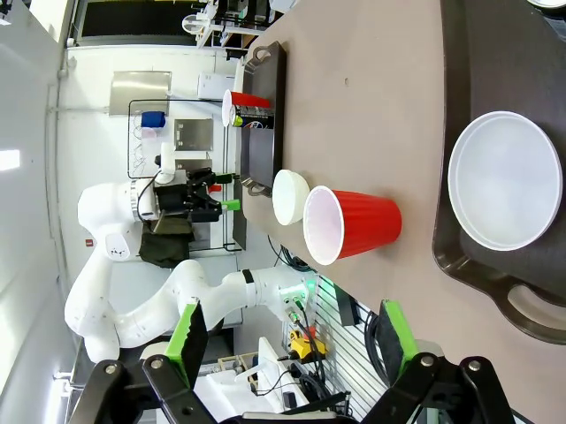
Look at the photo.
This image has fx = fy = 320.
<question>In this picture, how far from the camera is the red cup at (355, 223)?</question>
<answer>0.36 metres</answer>
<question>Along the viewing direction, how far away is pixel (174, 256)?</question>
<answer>3.97 metres</answer>
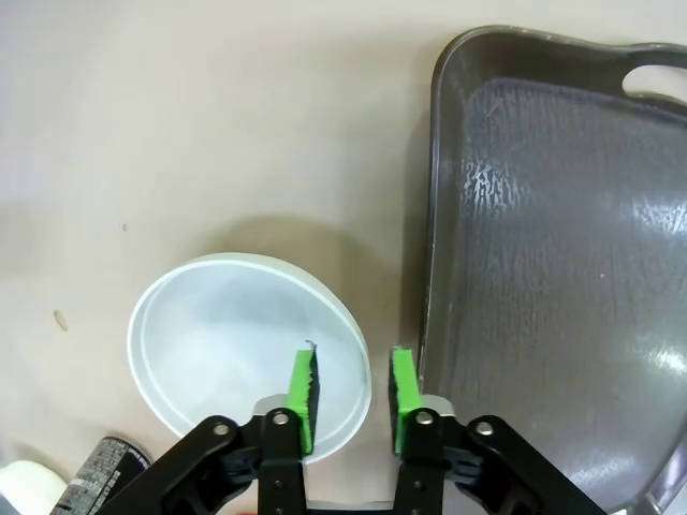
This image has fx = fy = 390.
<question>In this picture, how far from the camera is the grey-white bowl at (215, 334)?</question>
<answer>0.21 metres</answer>
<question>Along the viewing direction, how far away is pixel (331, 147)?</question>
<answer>0.17 metres</answer>
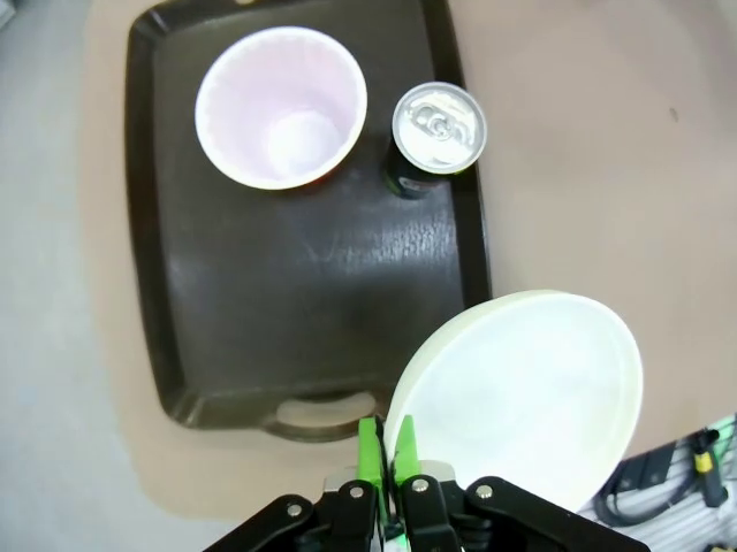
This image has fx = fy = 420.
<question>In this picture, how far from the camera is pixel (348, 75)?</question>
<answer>0.22 metres</answer>
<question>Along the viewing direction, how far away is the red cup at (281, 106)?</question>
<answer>0.30 metres</answer>
